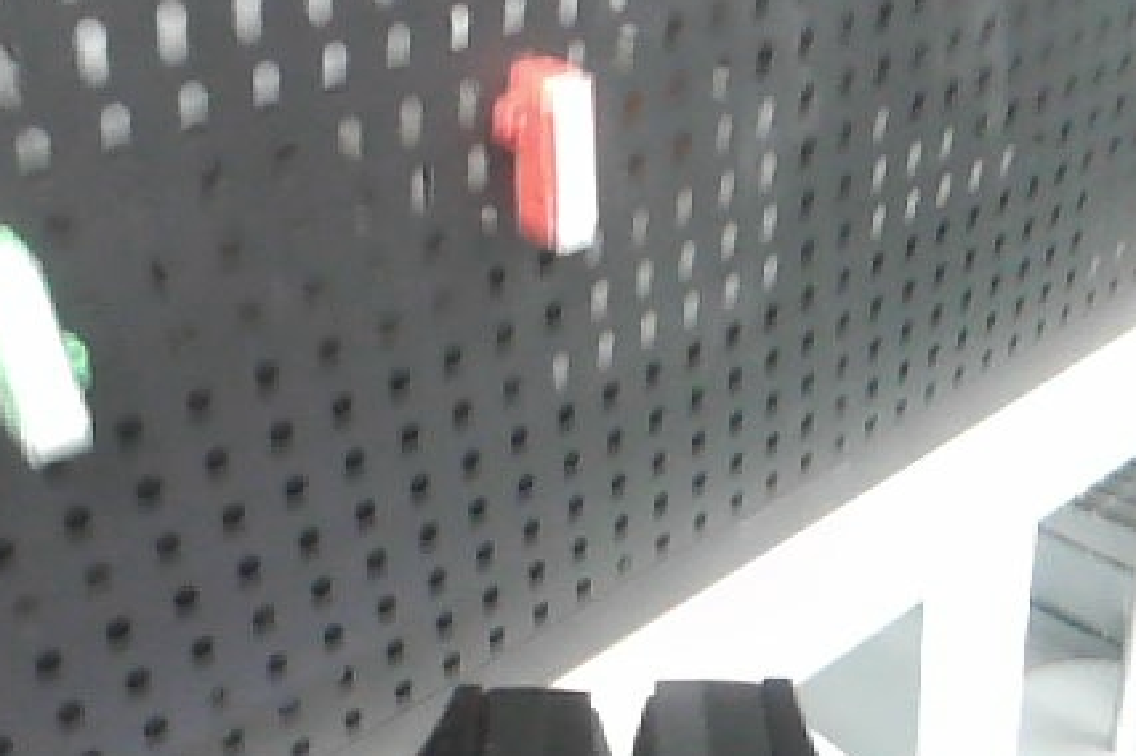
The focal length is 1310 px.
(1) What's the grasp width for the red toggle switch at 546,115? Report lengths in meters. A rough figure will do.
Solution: ~0.02 meters
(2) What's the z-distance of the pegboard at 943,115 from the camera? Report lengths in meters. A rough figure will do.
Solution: ~0.42 meters
